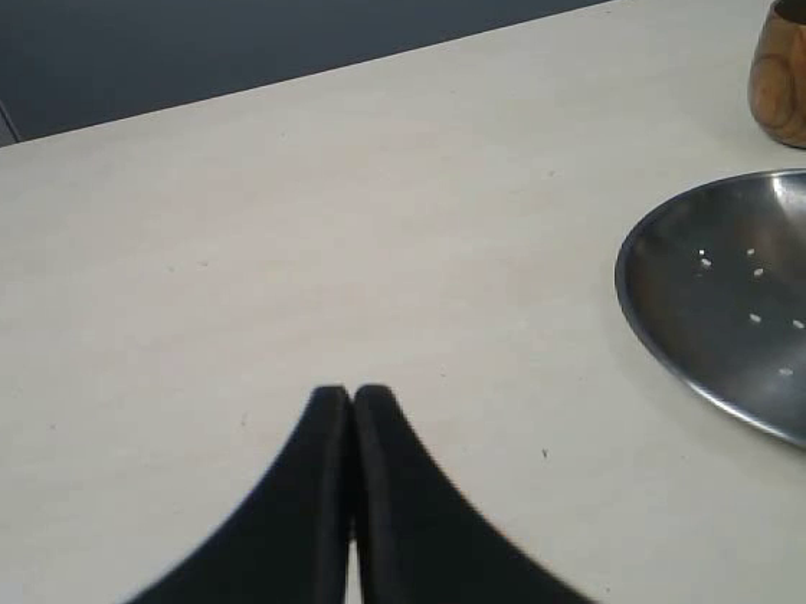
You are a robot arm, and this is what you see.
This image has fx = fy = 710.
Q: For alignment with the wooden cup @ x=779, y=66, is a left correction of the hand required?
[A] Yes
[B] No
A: B
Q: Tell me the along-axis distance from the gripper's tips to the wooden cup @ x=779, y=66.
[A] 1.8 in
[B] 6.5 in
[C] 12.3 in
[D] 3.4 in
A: C
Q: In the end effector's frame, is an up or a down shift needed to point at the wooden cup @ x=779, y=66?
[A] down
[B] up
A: B
